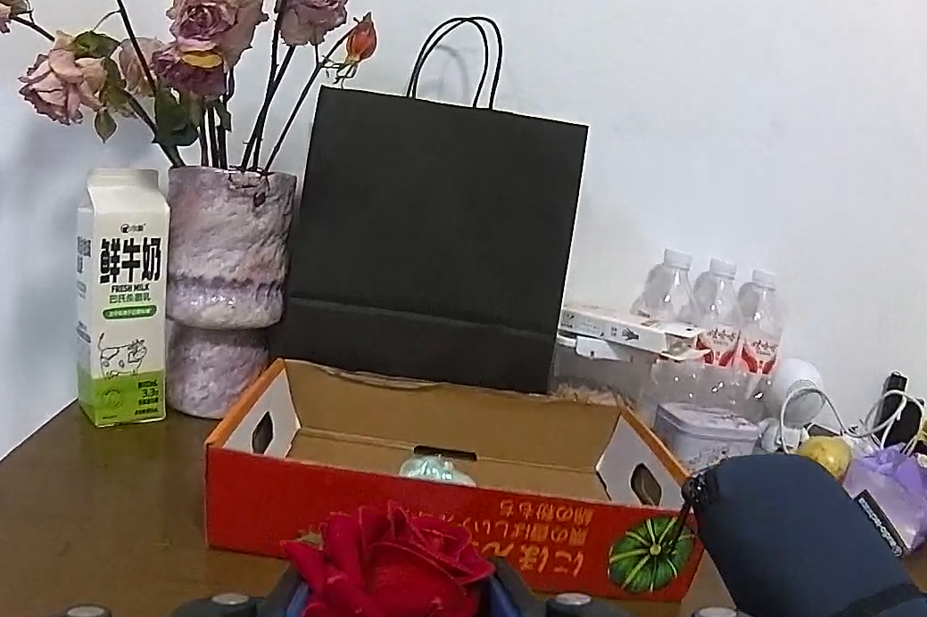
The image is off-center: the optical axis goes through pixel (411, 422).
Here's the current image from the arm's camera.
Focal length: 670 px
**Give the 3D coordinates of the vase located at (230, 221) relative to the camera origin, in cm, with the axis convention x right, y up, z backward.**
(-15.3, 16.6, -56.3)

